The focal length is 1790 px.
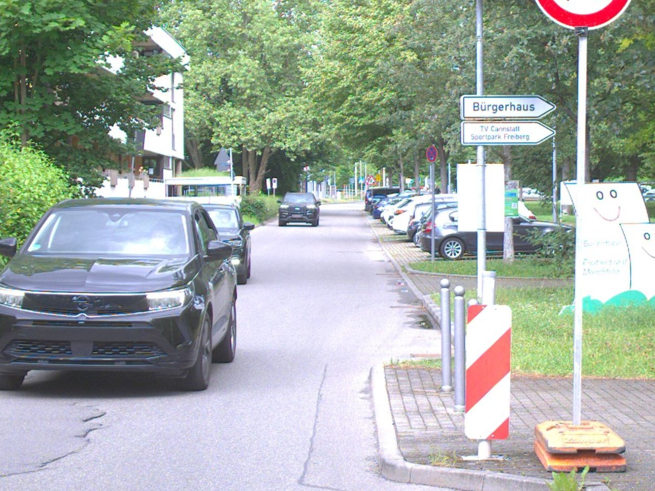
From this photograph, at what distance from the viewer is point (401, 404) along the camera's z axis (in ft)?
45.8

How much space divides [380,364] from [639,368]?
8.42 feet

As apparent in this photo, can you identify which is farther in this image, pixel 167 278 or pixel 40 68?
pixel 40 68

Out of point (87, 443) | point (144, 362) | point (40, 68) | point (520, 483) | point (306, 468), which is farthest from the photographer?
point (40, 68)

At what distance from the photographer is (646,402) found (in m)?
14.2

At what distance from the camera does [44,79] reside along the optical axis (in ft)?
111

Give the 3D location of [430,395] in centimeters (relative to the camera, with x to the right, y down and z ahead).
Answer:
(84, 121, 1455)

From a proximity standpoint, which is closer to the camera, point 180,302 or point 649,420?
point 649,420

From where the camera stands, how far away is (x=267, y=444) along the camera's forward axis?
11.7 m

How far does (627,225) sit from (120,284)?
10.3 metres

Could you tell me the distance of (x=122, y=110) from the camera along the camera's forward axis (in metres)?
34.0

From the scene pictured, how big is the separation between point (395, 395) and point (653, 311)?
26.5 ft

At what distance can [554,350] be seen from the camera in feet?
58.9

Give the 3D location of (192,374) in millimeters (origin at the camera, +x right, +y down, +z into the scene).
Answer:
(-1134, 1075, 15140)

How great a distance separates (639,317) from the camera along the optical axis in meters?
22.2

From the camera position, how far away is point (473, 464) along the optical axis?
10114mm

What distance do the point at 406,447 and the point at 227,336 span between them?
4.89 m

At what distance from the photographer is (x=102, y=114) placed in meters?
35.0

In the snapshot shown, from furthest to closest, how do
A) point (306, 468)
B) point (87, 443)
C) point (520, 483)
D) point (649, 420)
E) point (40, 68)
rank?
point (40, 68) → point (649, 420) → point (87, 443) → point (306, 468) → point (520, 483)

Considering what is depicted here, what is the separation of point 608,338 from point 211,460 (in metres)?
9.55

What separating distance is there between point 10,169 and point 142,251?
9.43 m

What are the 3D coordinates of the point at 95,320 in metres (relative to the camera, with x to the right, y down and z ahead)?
(-1.90, 0.61, 14.74)

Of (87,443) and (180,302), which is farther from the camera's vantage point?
(180,302)
